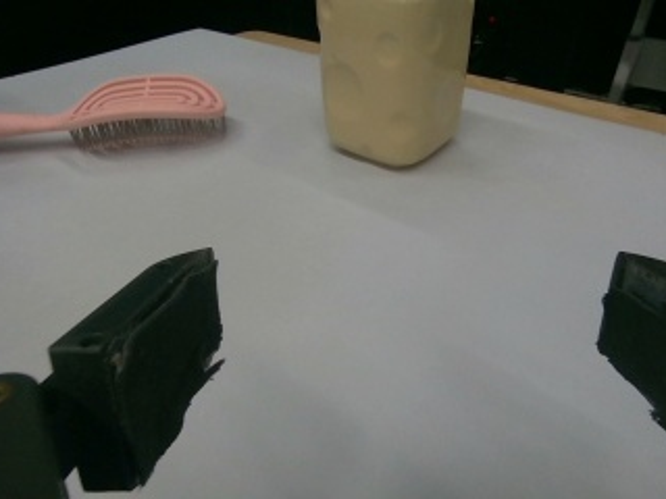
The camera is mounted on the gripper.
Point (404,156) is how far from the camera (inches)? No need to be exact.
12
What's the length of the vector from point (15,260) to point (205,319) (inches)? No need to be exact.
9
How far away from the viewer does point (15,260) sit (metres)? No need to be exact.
0.26
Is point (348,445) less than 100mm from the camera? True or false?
False.
